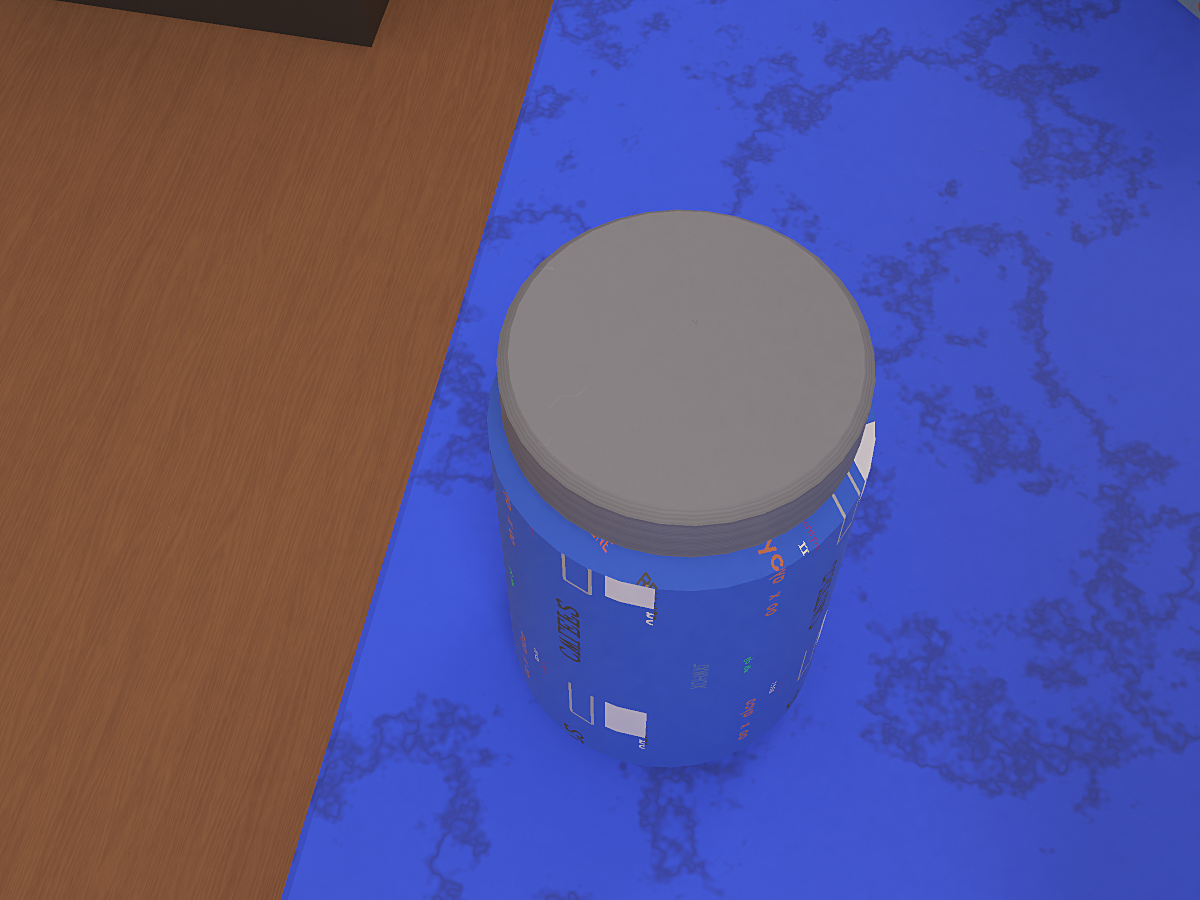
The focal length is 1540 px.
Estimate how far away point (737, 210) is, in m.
0.41
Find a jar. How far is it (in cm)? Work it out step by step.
Location: (677, 477)
Opposite edges: (495, 488), (863, 488)
Size in the image = 863 − 495 = 368 px
Physical size ≈ 6.3 cm
Depth = focal length × physical size ÷ size in the image = 1540 × 6.3 ÷ 368 = 26.4 cm
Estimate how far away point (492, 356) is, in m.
0.39
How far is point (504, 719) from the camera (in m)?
0.34
